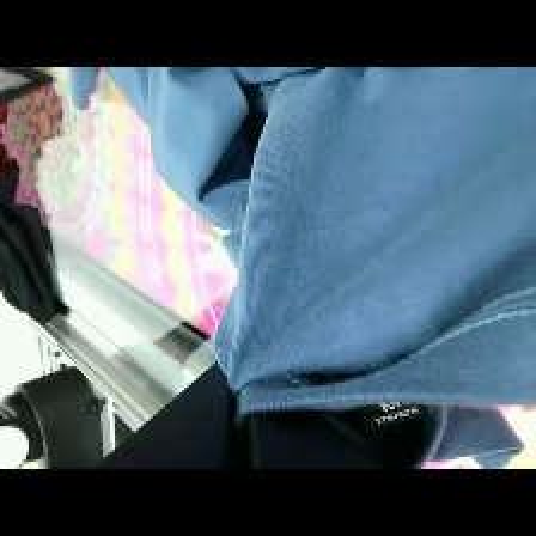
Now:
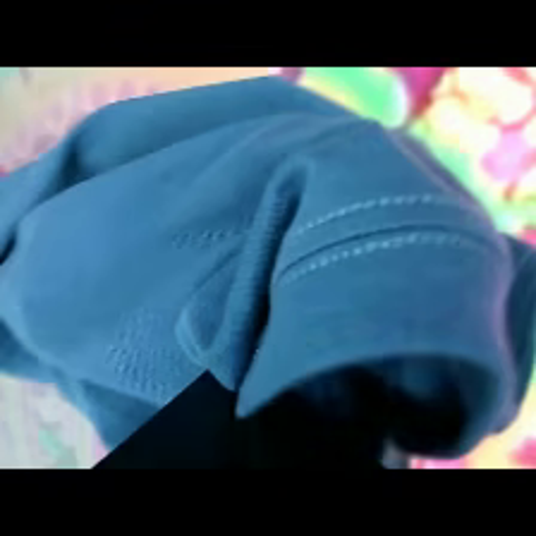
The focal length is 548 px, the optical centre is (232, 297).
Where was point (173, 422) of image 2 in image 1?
on the gripper
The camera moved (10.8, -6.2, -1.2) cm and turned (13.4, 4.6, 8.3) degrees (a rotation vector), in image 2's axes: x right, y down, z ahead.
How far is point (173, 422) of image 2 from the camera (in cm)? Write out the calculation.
In image 1: it moves with the camera, so can't triangulate
Depth ≈ 13.7 cm
